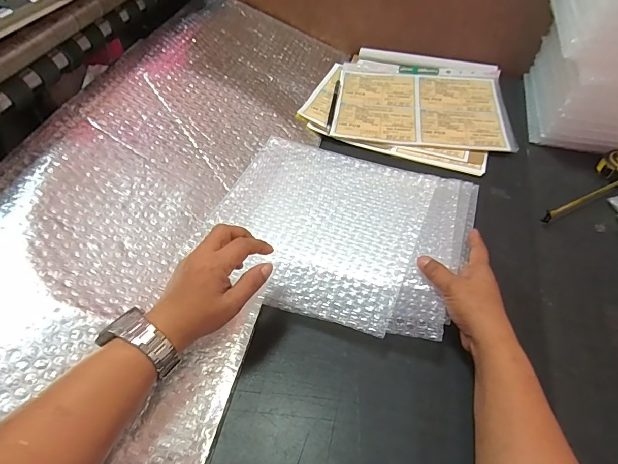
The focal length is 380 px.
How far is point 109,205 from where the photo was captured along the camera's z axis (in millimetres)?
455

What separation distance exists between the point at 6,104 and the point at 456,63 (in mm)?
734

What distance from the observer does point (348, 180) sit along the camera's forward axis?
0.50m

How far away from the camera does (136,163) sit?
50.1cm

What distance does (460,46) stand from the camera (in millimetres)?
749

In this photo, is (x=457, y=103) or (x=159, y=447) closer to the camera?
(x=159, y=447)

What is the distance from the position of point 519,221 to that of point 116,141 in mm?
555

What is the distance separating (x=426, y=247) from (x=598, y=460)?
0.839ft

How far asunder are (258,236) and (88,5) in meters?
0.36

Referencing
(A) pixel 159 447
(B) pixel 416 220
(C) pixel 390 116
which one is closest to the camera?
(A) pixel 159 447

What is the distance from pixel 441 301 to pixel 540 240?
0.21m

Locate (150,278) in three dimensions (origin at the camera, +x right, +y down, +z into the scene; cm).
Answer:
(-17.1, 5.1, 41.9)

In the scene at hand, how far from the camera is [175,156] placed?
0.53 m

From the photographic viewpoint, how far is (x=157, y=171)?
1.657 ft

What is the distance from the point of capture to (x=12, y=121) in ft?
1.57

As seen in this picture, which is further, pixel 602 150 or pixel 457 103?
pixel 457 103

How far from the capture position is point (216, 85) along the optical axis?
24.62 inches

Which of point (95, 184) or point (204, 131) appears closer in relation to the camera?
point (95, 184)

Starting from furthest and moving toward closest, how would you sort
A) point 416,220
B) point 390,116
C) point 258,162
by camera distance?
point 390,116 > point 258,162 > point 416,220

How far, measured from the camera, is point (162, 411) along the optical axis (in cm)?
34.9

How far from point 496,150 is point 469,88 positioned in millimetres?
177

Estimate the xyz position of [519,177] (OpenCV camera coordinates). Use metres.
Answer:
(0.326, -0.085, 0.563)

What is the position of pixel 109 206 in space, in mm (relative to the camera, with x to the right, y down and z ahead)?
(-230, -29, 453)
